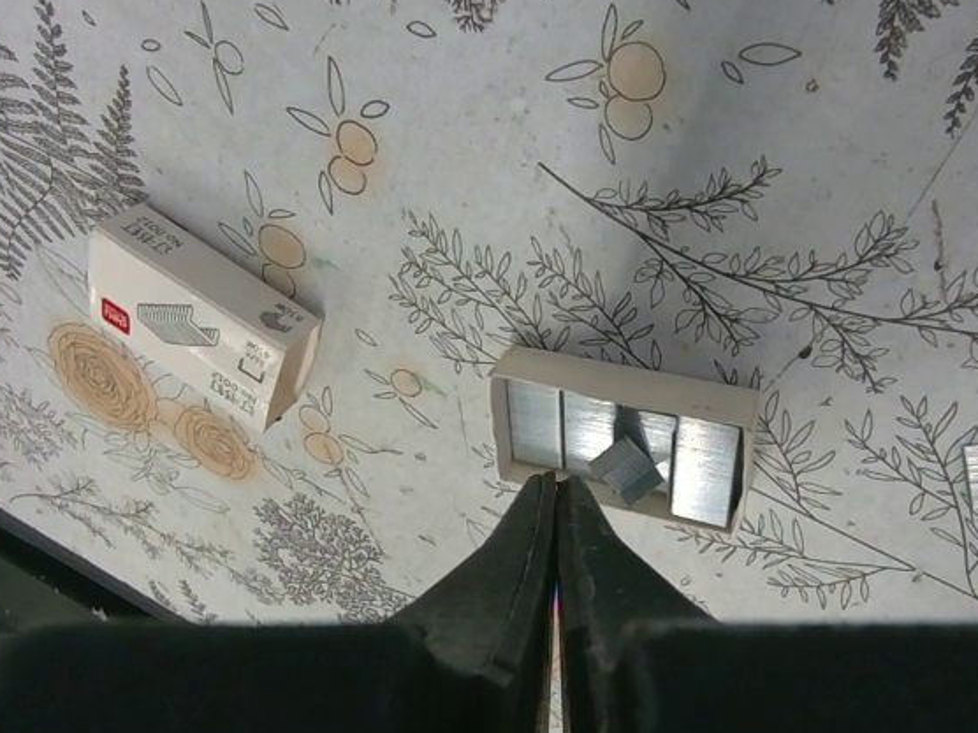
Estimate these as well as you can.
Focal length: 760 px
Prompt: What is the true length of the small white box seen at (178, 301), not its size in pixels?
Response: ~58 mm

